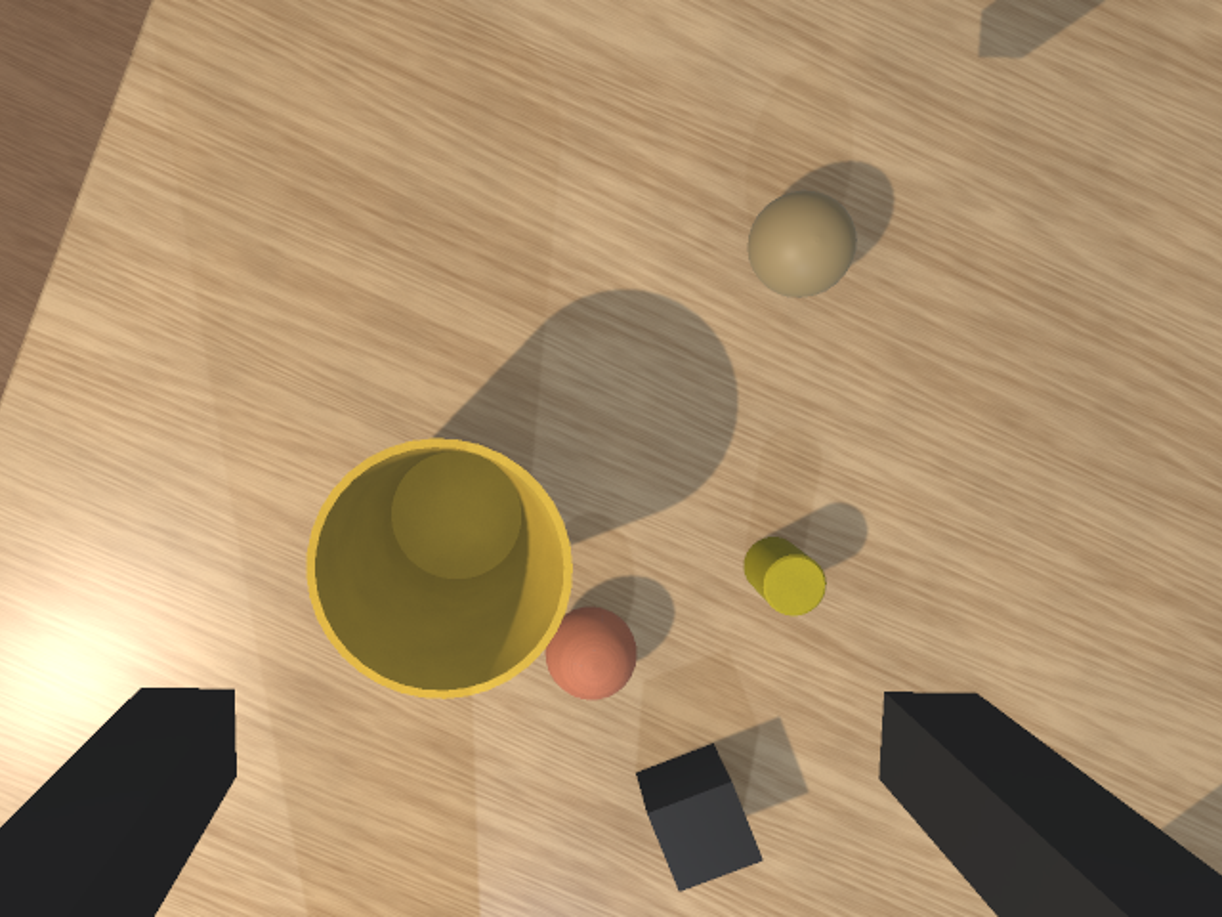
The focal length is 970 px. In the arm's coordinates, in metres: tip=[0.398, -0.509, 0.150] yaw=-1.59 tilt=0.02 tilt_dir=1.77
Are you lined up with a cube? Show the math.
Cube: pixel (697, 818)
Going straight down, the gripper lands at: (532, 494)
Offset right in the picture ≈ 0.073 m
Offset up in the picture ≈ -0.147 m
Picture right, in the arm's axes = (cos(yaw), sin(yaw)) = (cos(-1.59), sin(-1.59)) = (-0.019, -1.000)
Picture up, in the arm's axes = (-sin(yaw), cos(yaw)) = (1.000, -0.019)
Move = offset right · picture right + offset up · picture up = 0.073 · (-0.019, -1.000) + (-0.147) · (1.000, -0.019) = (-0.148, -0.070) m
Target = tip + move = (0.398, -0.509) + (-0.148, -0.070) = (0.250, -0.579) m
Length of the move = √((-0.148)² + (-0.070)²) = 0.164 m
Lined up (within 0.02 m)? 0.164 ≥ 0.02, so no
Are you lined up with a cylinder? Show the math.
Cylinder: pixel (785, 575)
Going straight down, the gripper lands at: (532, 494)
Offset right in the picture ≈ 0.106 m
Offset up in the picture ≈ -0.041 m
Picture right, in the arm's axes = (cos(yaw), sin(yaw)) = (cos(-1.59), sin(-1.59)) = (-0.019, -1.000)
Picture up, in the arm's axes = (-sin(yaw), cos(yaw)) = (1.000, -0.019)
Move = offset right · picture right + offset up · picture up = 0.106 · (-0.019, -1.000) + (-0.041) · (1.000, -0.019) = (-0.043, -0.105) m
Target = tip + move = (0.398, -0.509) + (-0.043, -0.105) = (0.355, -0.614) m
Length of the move = √((-0.043)² + (-0.105)²) = 0.113 m
Lined up (within 0.02 m)? 0.113 ≥ 0.02, so no
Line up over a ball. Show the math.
Ball: pixel (592, 654)
Going straight down, the gripper lands at: (532, 494)
Offset right in the picture ≈ 0.026 m
Offset up in the picture ≈ -0.075 m
Picture right, in the arm's axes = (cos(yaw), sin(yaw)) = (cos(-1.59), sin(-1.59)) = (-0.019, -1.000)
Picture up, in the arm's axes = (-sin(yaw), cos(yaw)) = (1.000, -0.019)
Move = offset right · picture right + offset up · picture up = 0.026 · (-0.019, -1.000) + (-0.075) · (1.000, -0.019) = (-0.075, -0.025) m
Target = tip + move = (0.398, -0.509) + (-0.075, -0.025) = (0.323, -0.534) m
Length of the move = √((-0.075)² + (-0.025)²) = 0.079 m
Already lined up (within 0.02 m)? 0.079 ≥ 0.02, so no
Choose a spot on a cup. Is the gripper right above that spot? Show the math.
Cup: pixel (440, 568)
Going straight down, the gripper lands at: (532, 494)
Offset right in the picture ≈ -0.039 m
Offset up in the picture ≈ -0.048 m
Picture right, in the arm's axes = (cos(yaw), sin(yaw)) = (cos(-1.59), sin(-1.59)) = (-0.019, -1.000)
Picture up, in the arm's axes = (-sin(yaw), cos(yaw)) = (1.000, -0.019)
Move = offset right · picture right + offset up · picture up = -0.039 · (-0.019, -1.000) + (-0.048) · (1.000, -0.019) = (-0.047, 0.040) m
Target = tip + move = (0.398, -0.509) + (-0.047, 0.040) = (0.351, -0.469) m
Length of the move = √((-0.047)² + 0.040²) = 0.062 m
Lined up (within 0.02 m)? 0.062 ≥ 0.02, so no
